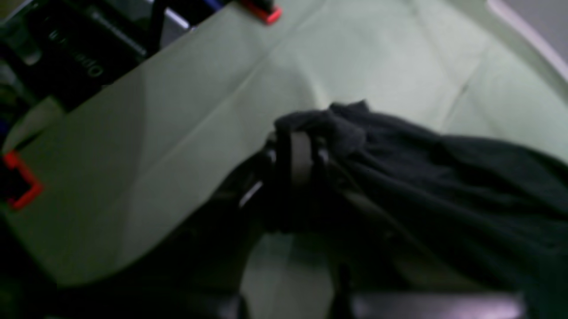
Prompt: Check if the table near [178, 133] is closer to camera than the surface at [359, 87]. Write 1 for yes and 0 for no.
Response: 1

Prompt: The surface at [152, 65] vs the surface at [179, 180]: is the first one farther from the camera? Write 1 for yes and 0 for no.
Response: 1

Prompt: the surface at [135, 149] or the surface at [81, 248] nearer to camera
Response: The surface at [81, 248]

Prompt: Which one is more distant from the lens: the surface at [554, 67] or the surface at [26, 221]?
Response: The surface at [554, 67]

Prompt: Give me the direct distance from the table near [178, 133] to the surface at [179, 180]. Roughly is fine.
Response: 5 cm

